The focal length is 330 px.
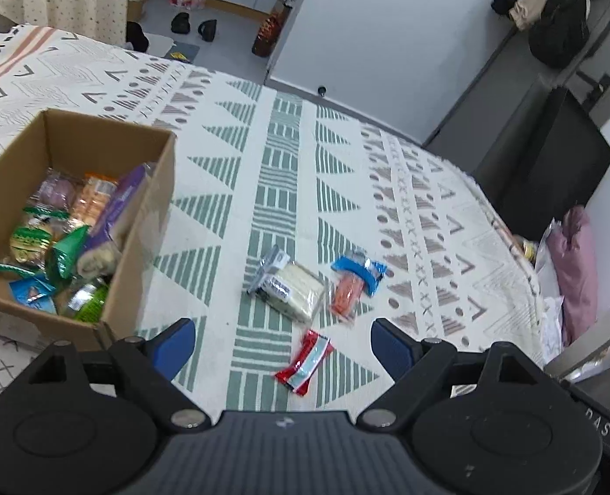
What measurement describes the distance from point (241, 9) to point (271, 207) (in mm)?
2437

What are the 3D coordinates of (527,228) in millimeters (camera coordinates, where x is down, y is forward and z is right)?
(-46, 666, 548)

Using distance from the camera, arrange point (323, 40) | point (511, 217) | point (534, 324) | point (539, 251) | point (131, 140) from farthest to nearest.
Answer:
point (323, 40) > point (511, 217) > point (539, 251) > point (534, 324) > point (131, 140)

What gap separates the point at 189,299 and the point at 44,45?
634 mm

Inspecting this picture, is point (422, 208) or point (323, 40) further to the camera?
point (323, 40)

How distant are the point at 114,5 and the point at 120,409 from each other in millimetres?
970

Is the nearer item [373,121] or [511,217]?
[511,217]

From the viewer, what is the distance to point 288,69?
4.529 ft

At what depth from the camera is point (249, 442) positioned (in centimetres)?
5.2

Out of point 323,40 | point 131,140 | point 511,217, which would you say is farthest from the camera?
point 323,40

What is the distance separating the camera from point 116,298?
0.161m

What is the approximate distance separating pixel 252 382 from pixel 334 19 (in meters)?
1.437

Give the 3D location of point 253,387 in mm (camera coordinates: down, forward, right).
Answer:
(121, 260, -43)

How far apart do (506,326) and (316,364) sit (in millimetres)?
342

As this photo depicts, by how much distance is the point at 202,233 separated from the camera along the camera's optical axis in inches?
13.06

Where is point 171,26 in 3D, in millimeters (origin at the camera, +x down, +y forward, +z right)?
(-1376, 1544, -804)

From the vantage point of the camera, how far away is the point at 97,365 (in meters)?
0.077

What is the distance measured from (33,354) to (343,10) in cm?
150.1

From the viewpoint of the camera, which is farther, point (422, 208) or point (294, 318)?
point (422, 208)

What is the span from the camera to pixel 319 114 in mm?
583

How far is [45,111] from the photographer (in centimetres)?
21.8

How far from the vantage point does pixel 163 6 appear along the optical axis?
1707 millimetres

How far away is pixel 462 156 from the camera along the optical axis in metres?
1.341
